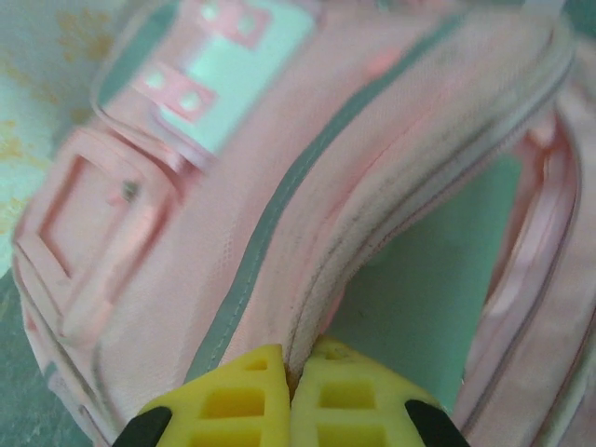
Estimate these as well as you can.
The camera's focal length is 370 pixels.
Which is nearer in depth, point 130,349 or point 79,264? point 130,349
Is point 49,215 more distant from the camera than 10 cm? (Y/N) Y
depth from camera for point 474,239 approx. 15.7 cm
